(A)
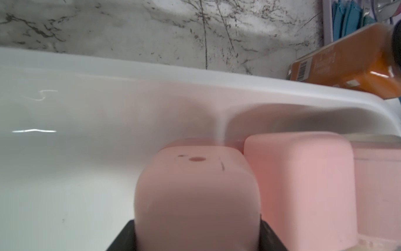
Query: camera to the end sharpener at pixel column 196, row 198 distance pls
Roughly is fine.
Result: That's 3 inches.
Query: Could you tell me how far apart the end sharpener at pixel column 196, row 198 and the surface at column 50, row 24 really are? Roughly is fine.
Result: It comes to 6 inches.
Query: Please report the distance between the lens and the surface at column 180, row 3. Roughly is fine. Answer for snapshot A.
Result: The camera is 6 inches from the surface at column 180, row 3.
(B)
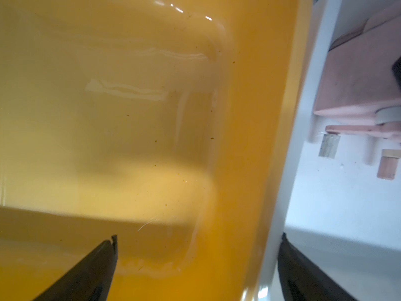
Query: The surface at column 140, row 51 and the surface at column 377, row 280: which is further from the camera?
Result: The surface at column 377, row 280 is further.
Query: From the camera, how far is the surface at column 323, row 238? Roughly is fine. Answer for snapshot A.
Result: Looks like 4 inches.
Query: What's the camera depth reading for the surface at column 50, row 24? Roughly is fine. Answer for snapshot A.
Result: Approximately 5 inches.
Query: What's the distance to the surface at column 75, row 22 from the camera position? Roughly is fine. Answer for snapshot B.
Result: 5 inches or so.
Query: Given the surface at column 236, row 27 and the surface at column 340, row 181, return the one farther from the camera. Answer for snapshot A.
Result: I think the surface at column 236, row 27.
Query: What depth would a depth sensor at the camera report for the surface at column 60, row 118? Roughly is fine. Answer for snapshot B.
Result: It's about 5 inches away.
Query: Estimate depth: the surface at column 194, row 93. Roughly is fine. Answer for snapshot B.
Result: I'd say 6 inches.
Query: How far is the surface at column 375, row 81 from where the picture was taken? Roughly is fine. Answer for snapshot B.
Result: Its depth is about 4 inches.
